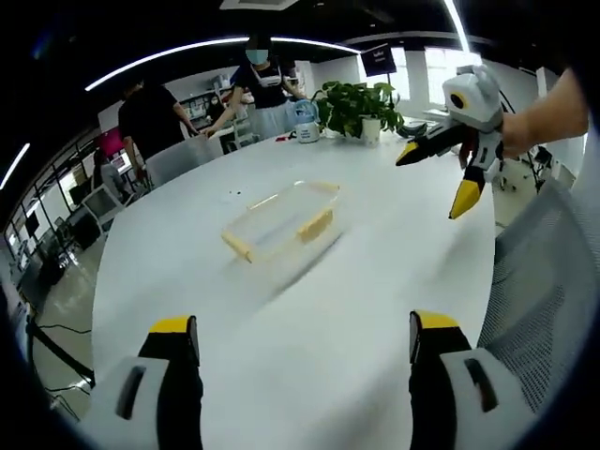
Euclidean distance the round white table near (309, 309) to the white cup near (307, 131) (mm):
818
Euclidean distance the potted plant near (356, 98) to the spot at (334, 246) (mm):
634
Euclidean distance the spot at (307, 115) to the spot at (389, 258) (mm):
782
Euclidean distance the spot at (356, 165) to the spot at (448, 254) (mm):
400
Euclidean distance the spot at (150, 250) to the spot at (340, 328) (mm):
448
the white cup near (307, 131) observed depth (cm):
85
